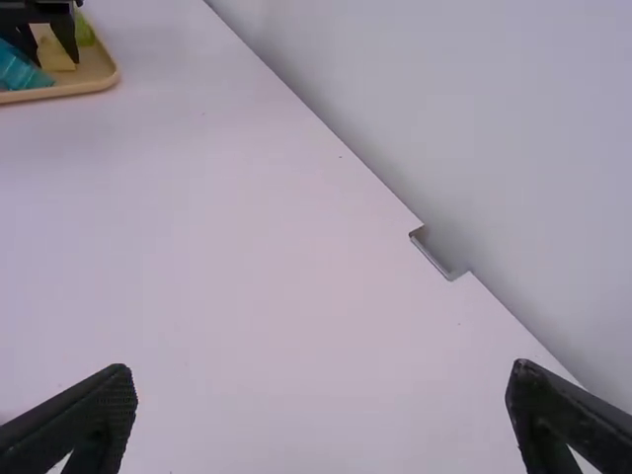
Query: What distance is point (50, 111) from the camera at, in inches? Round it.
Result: Close to 16 inches.
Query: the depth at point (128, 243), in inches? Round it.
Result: I'd say 13 inches.
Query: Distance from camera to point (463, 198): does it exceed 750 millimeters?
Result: nope
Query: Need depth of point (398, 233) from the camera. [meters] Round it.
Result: 0.40 meters.
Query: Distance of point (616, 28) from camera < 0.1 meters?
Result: nope
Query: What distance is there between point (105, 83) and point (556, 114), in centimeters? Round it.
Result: I get 45 centimeters.
